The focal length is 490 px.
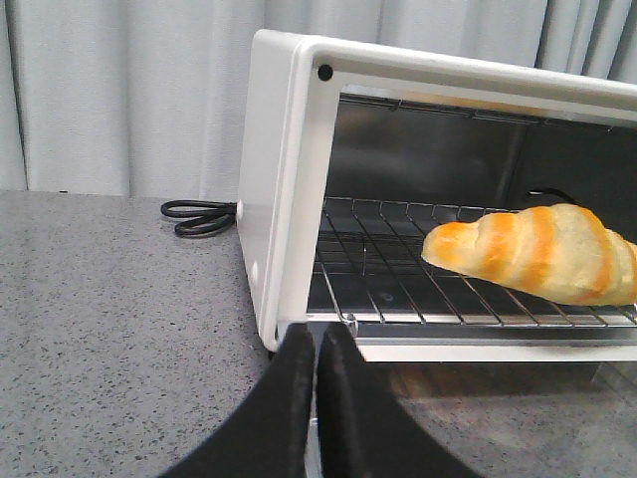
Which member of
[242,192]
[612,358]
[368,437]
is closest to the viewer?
[368,437]

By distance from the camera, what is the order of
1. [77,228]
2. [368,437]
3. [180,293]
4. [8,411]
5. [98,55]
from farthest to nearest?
[98,55] > [77,228] > [180,293] > [8,411] > [368,437]

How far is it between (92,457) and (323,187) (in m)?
0.175

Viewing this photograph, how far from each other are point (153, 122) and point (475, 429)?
465mm

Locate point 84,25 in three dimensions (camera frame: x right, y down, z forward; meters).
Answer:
(-0.240, -0.198, 0.506)

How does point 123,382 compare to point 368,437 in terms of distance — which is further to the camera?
point 123,382

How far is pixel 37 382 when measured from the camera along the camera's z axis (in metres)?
0.282

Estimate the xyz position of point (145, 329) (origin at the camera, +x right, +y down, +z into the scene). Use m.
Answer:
(-0.120, 0.076, 0.342)

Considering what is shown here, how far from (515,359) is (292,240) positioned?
0.155m

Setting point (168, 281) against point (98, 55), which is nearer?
point (168, 281)

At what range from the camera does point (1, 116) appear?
51.7 cm

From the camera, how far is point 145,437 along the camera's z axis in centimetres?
25.5

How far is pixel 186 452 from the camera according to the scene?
0.818 feet

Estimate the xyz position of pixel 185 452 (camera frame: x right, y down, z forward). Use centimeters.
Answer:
(-6.7, 11.7, 24.9)

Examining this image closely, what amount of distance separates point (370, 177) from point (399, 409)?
455 mm

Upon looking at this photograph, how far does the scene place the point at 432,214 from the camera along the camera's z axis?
515 millimetres

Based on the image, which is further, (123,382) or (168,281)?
(168,281)

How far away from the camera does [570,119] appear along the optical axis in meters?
0.302

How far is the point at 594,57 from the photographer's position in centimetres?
70.8

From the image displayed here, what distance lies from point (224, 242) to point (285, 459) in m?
0.442

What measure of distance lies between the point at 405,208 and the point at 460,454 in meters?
0.281

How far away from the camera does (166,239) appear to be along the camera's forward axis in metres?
0.484

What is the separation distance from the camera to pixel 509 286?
0.296 meters
